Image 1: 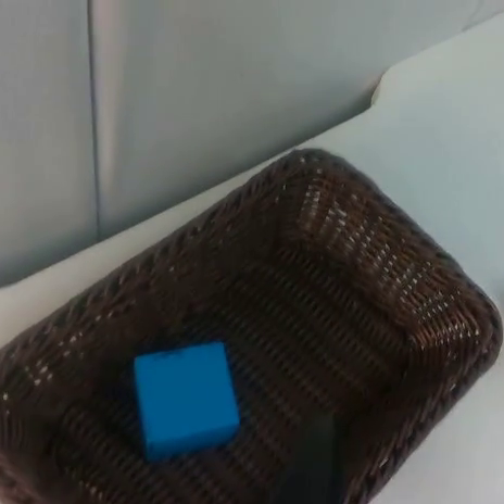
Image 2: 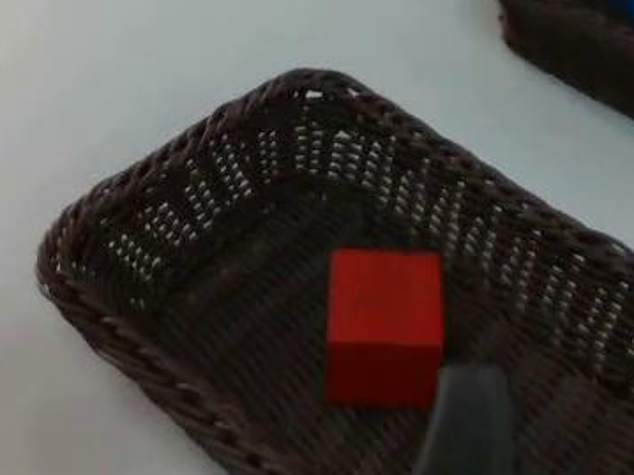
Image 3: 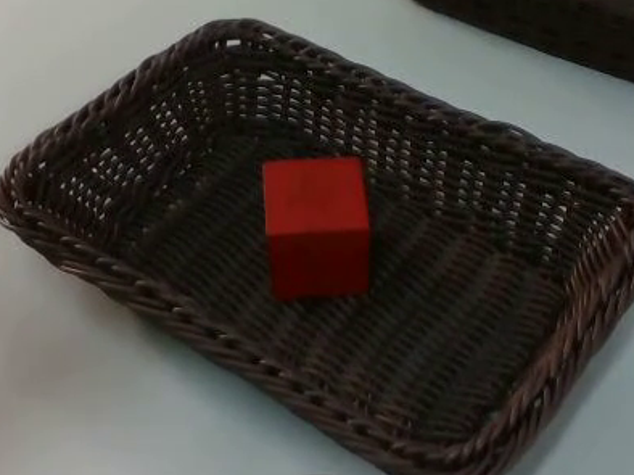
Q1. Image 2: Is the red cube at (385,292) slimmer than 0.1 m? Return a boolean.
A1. True

